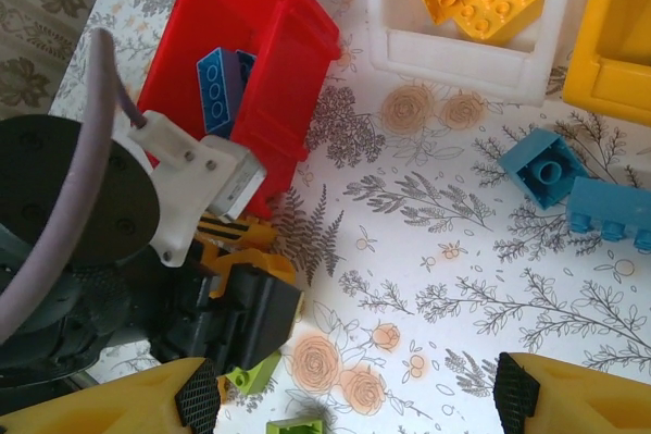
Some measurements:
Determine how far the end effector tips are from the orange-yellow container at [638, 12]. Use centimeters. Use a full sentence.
The separation between the fingertips and the orange-yellow container at [638, 12] measures 27.0 centimeters.
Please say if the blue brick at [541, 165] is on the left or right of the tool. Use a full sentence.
To line up with the blue brick at [541, 165], the gripper must shift right.
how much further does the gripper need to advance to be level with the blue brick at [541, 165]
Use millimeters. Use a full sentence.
For the fingertips to be even with the blue brick at [541, 165], the arm must advance 156 millimeters.
